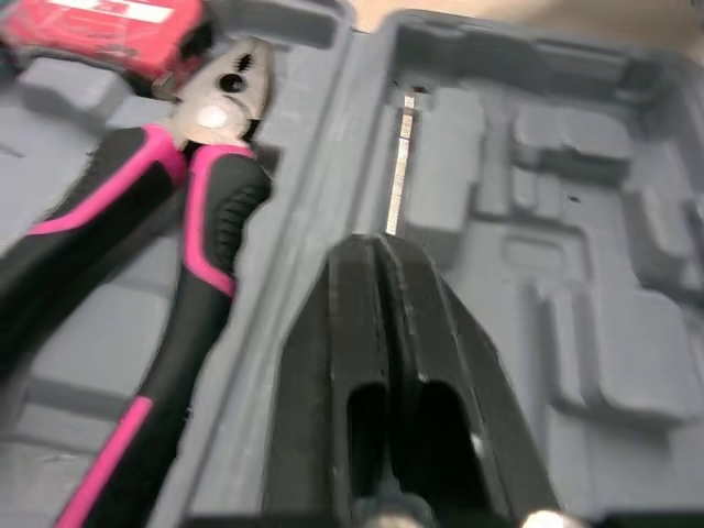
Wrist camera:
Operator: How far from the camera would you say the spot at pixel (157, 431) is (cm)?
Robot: Approximately 8.1 cm.
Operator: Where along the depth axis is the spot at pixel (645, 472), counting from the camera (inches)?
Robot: It's 3.5 in away.
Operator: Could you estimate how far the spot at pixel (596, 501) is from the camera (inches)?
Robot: Roughly 3.3 in from the viewpoint.
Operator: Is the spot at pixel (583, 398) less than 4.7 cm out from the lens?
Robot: no
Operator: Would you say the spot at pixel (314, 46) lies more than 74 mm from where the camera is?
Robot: yes
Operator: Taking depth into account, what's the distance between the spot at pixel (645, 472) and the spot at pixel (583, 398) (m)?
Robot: They're about 0.019 m apart.
